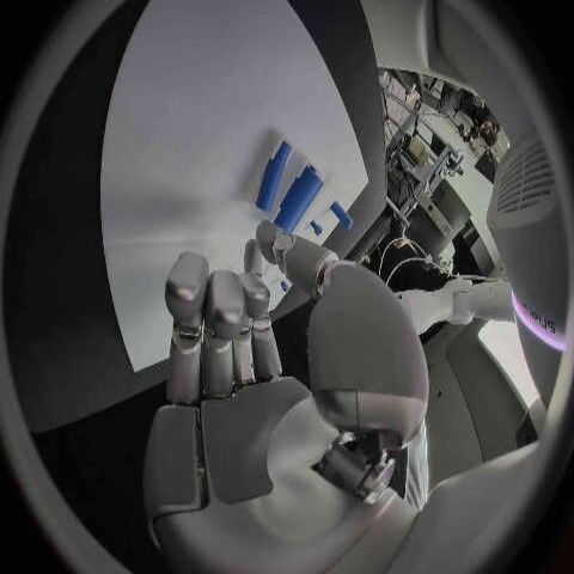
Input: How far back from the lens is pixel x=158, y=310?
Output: about 15.7 centimeters
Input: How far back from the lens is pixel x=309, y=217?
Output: about 23.4 centimeters
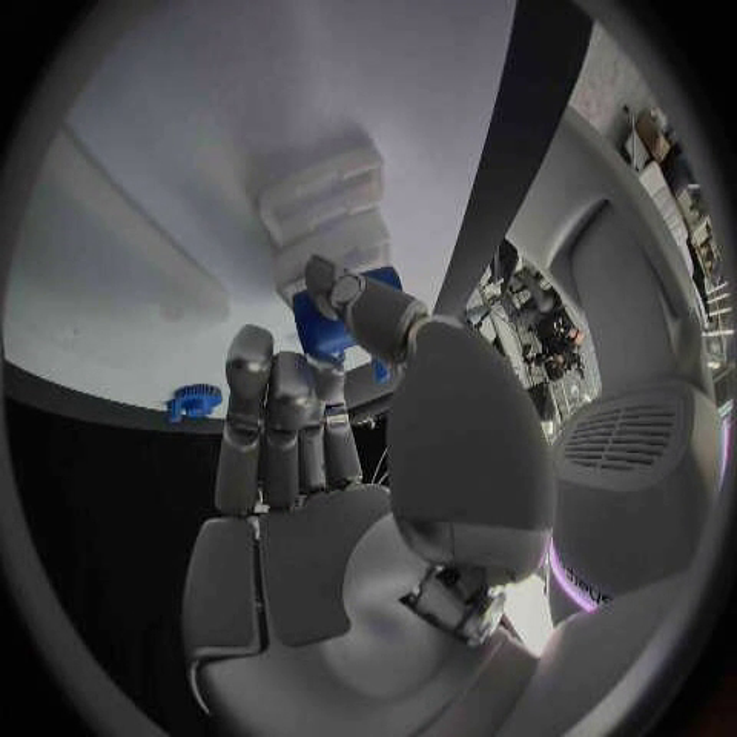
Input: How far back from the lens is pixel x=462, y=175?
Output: about 9.5 centimeters
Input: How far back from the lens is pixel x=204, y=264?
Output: about 9.0 centimeters
